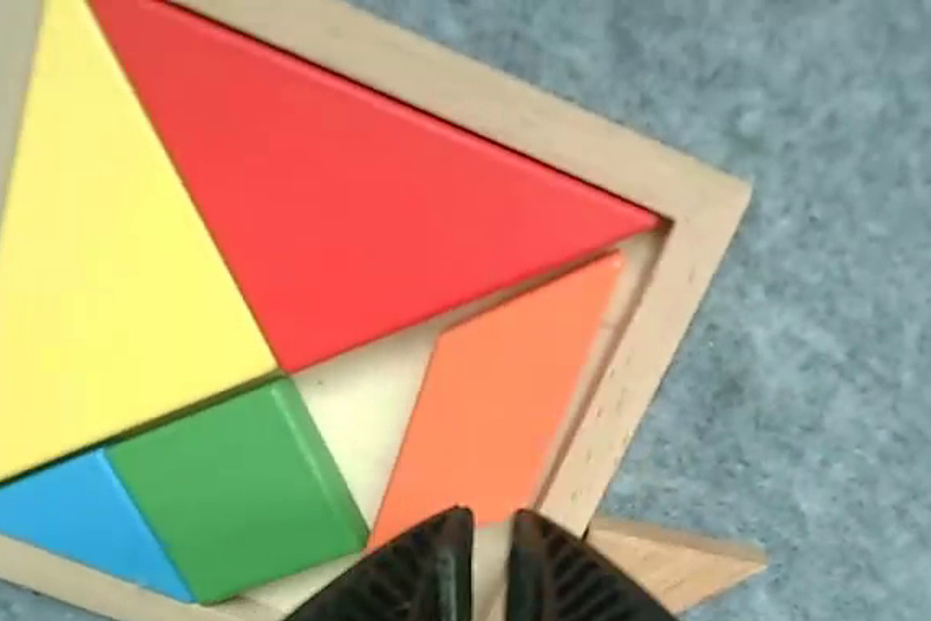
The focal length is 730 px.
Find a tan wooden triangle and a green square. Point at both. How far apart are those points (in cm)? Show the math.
Tan wooden triangle: pixel (683, 569), depth ≈ 13.9 cm
Green square: pixel (237, 488), depth ≈ 13.7 cm
Offset across the image ≈ 8.5 cm
Depth offset = 13.9 - 13.7 = 0.2 cm
Distance = sqrt(offset across the image^2 + depth offset^2) = sqrt(8.5^2 + 0.2^2) = 8.5 cm
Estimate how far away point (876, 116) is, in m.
0.125
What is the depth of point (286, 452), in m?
0.134
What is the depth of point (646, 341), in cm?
12.7
